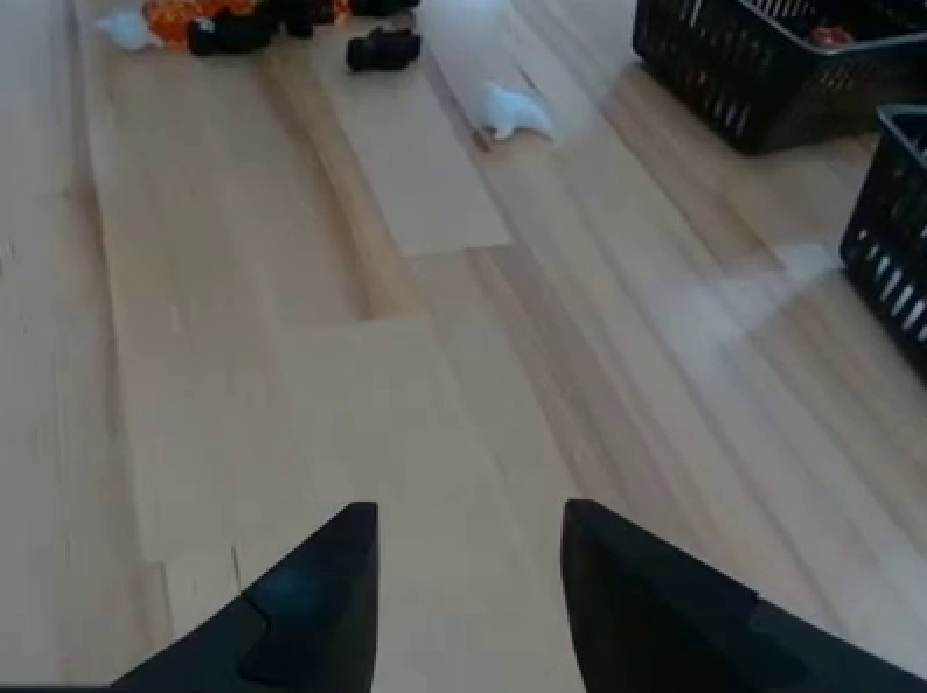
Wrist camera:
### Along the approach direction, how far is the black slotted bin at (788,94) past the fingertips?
The axial distance from the jaws to the black slotted bin at (788,94) is 21.7 cm.

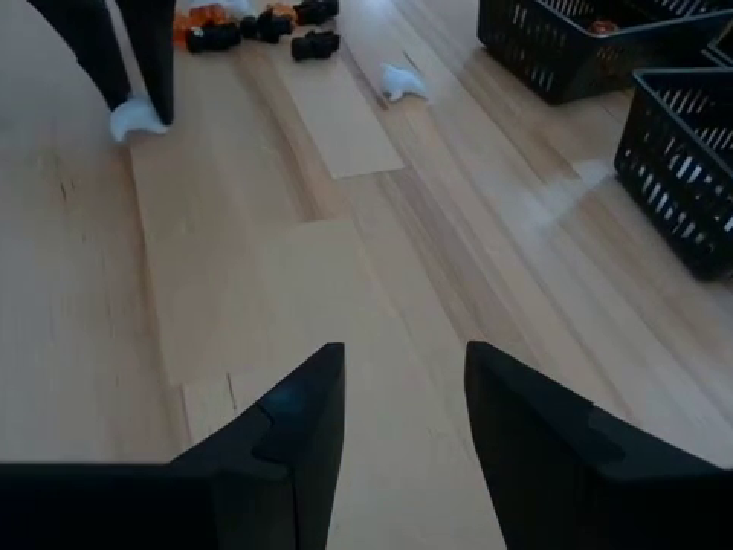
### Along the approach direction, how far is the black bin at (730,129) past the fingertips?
The axial distance from the jaws to the black bin at (730,129) is 21.1 cm.

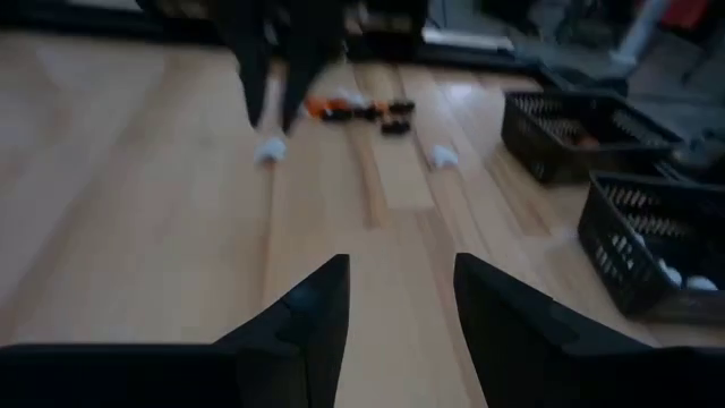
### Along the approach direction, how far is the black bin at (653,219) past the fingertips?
The axial distance from the jaws to the black bin at (653,219) is 19.4 cm.

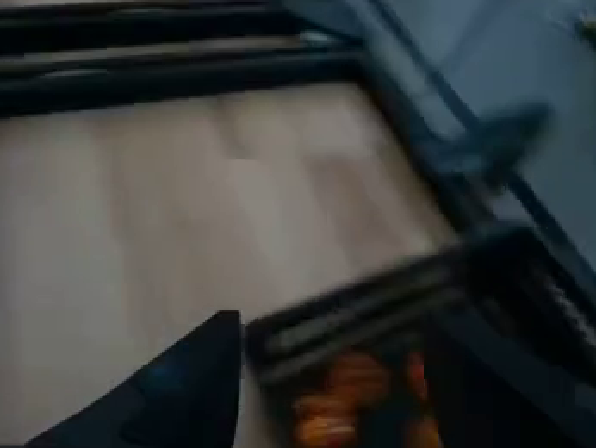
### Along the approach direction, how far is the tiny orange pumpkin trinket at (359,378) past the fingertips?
The axial distance from the jaws to the tiny orange pumpkin trinket at (359,378) is 10.8 cm.

